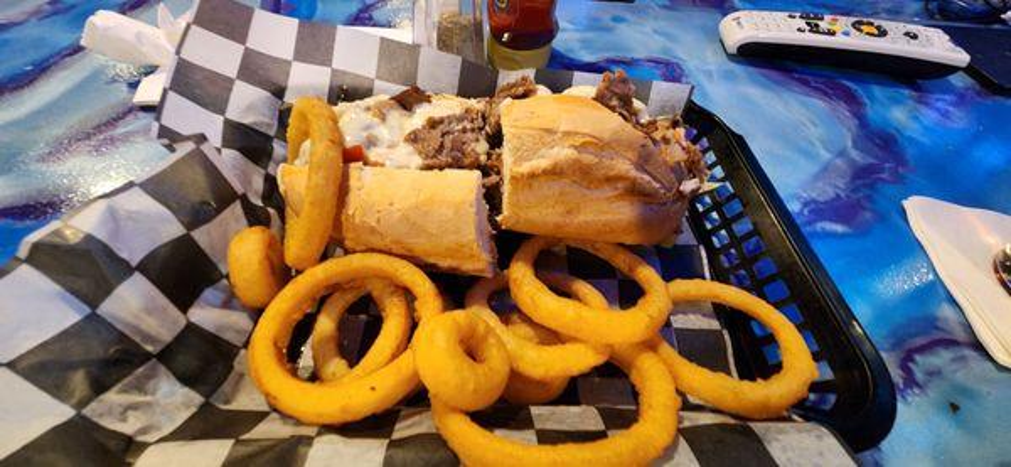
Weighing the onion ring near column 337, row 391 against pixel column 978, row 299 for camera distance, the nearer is the onion ring near column 337, row 391.
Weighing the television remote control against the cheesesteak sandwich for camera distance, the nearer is the cheesesteak sandwich.
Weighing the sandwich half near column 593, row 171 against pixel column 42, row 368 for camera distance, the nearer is pixel column 42, row 368.
